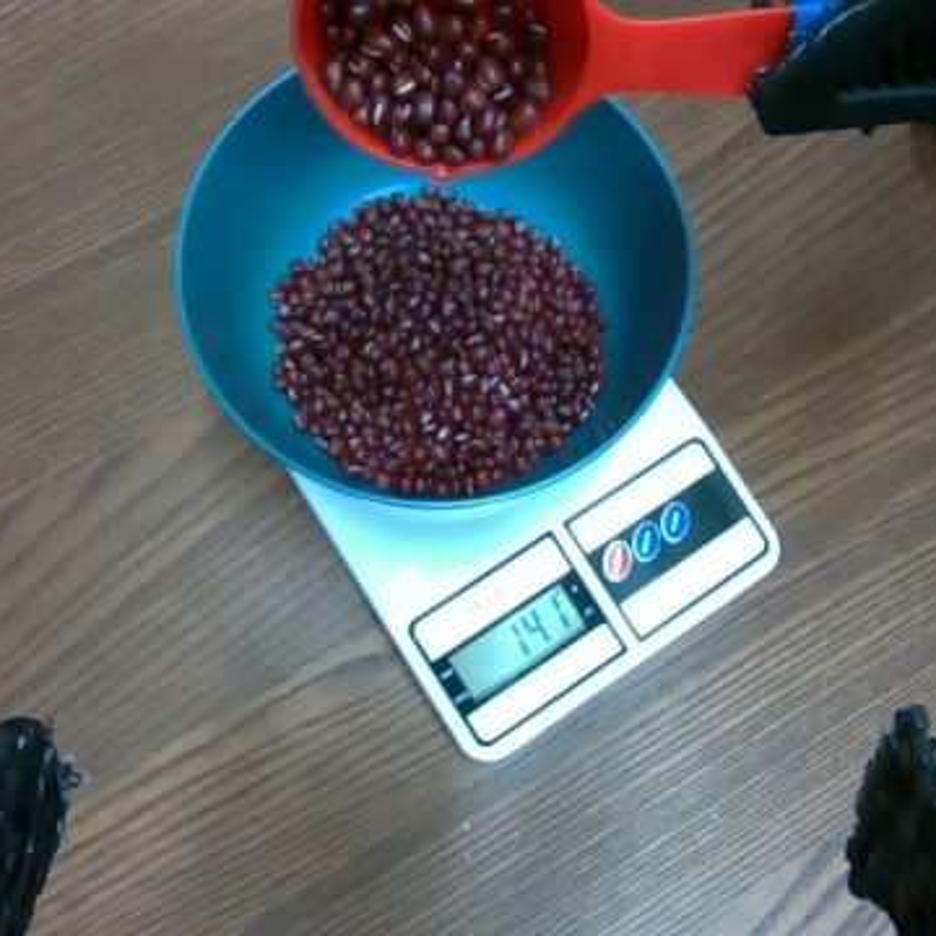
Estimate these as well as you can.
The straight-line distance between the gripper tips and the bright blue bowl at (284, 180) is 27 centimetres.
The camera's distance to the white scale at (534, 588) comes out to 33 centimetres.
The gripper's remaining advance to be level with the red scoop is 13 centimetres.
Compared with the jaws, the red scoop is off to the right.
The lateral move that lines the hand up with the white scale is 2 centimetres right.
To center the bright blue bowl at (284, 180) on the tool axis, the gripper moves 7 centimetres left and 3 centimetres up.
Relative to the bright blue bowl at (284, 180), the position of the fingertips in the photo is lower.
